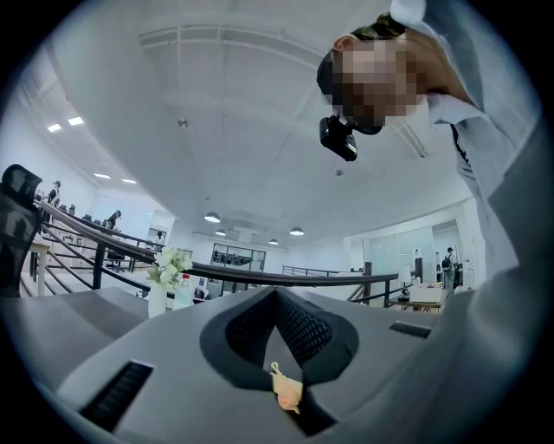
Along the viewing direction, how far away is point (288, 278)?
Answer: approx. 0.85 meters
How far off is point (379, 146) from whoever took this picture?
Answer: approx. 2.16 meters
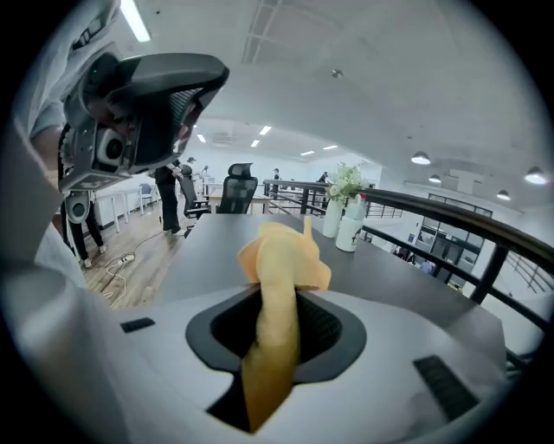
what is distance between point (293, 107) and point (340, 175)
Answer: approx. 2.89 meters
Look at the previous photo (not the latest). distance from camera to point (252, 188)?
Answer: approx. 4.38 meters
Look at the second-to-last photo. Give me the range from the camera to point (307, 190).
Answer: approx. 4.13 meters
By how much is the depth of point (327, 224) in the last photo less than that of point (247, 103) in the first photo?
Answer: 1.25 meters
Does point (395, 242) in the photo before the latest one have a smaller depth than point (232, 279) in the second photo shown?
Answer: no
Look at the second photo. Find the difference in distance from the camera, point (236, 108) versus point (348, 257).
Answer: approx. 1.64 meters
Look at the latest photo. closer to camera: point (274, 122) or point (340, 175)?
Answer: point (340, 175)
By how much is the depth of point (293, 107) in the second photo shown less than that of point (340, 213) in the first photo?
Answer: 1.87 meters
